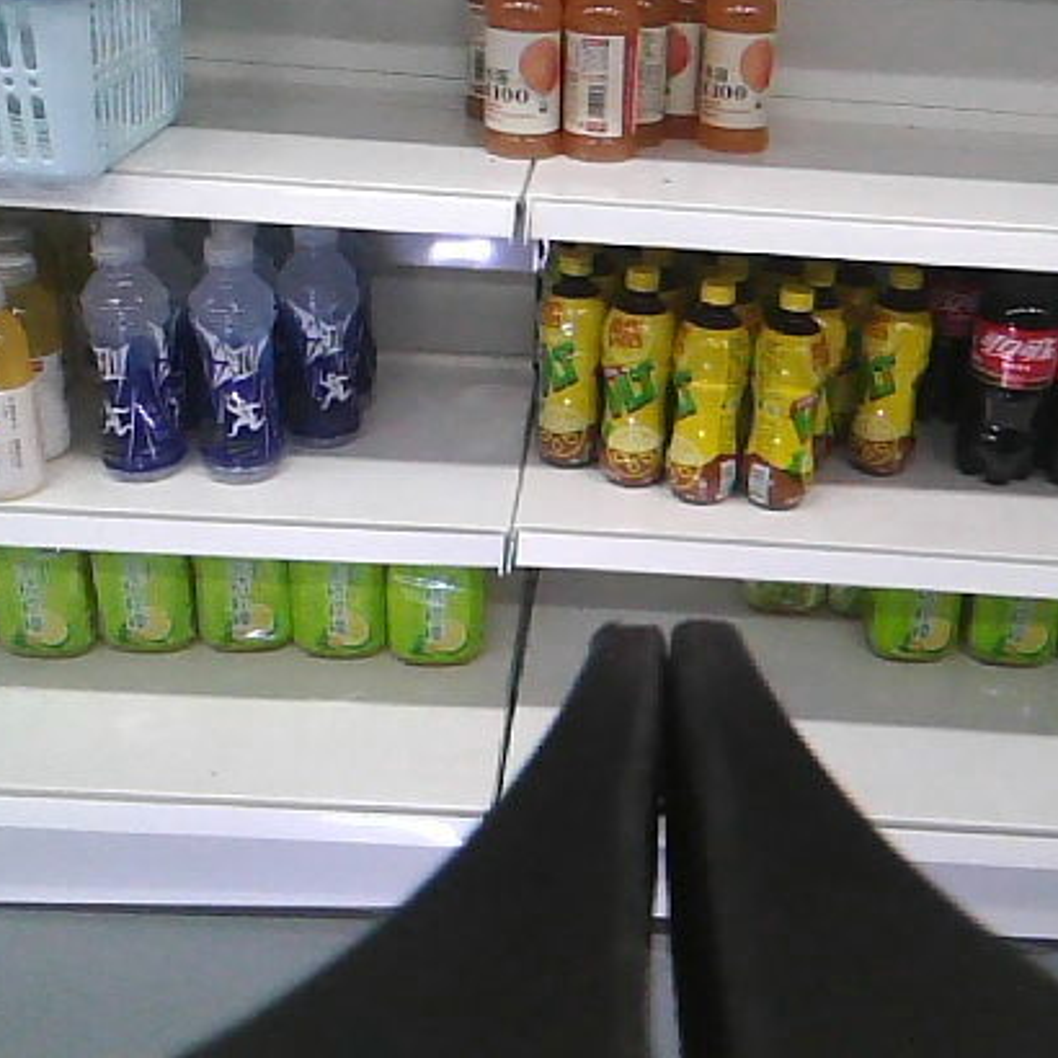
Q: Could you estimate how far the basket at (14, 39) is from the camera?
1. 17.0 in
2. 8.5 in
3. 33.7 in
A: 3
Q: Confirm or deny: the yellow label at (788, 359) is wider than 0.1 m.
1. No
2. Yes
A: 1
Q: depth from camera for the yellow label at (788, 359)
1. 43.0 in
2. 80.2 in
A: 1
